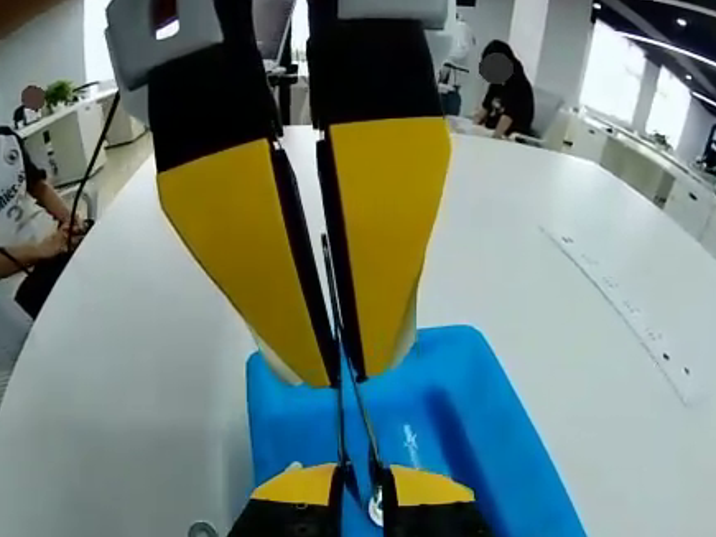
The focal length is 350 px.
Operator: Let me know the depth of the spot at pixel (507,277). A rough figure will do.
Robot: About 0.31 m
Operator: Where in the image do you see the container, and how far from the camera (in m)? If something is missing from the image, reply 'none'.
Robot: (504,460), 0.14 m
